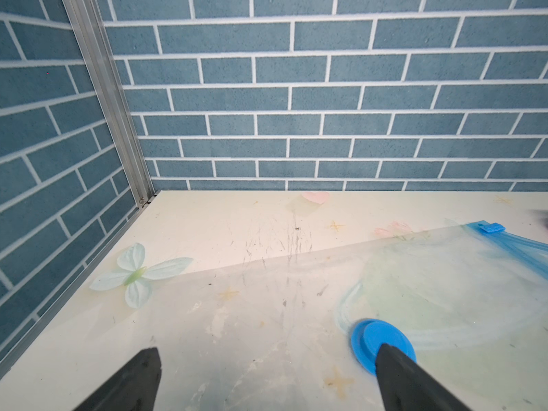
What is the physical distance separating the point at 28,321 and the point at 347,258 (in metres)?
0.41

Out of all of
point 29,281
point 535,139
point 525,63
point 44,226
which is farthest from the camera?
point 535,139

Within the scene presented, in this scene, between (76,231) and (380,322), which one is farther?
(76,231)

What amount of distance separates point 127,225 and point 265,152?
274 mm

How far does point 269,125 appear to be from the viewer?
1.456 feet

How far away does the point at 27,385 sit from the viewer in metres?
0.18

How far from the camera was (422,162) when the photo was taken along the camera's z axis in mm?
458

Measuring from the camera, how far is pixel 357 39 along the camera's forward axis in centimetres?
37.7

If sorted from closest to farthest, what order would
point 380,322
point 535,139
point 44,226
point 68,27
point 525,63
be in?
point 380,322 < point 44,226 < point 68,27 < point 525,63 < point 535,139

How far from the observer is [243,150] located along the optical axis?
0.47 meters

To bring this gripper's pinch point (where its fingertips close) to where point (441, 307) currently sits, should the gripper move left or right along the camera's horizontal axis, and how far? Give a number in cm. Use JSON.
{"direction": "right", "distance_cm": 18.0}

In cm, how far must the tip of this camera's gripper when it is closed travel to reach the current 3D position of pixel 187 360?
15.0

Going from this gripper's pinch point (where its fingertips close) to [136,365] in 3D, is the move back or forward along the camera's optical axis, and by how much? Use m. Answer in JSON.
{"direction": "back", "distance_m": 0.017}

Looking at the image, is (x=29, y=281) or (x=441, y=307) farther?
(x=29, y=281)

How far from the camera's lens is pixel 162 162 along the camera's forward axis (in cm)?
48.3

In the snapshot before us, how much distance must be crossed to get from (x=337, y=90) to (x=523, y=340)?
1.252ft

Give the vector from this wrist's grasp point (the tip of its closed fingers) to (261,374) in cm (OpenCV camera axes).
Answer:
(-0.9, 8.0, 9.7)

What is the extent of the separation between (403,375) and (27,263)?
0.40 meters

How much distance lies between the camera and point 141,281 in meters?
0.27

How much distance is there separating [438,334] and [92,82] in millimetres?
569

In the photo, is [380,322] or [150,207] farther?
[150,207]

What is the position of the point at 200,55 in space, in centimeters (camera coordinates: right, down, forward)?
(-12.4, -23.3, 39.3)

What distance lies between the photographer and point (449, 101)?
0.41 metres

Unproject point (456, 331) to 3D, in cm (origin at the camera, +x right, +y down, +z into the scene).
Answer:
(17.6, 11.4, 22.2)

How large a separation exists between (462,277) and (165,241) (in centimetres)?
39.0

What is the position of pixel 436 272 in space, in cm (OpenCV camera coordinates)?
(19.8, 7.7, 28.3)

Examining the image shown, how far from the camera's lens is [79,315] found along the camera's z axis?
0.23 metres
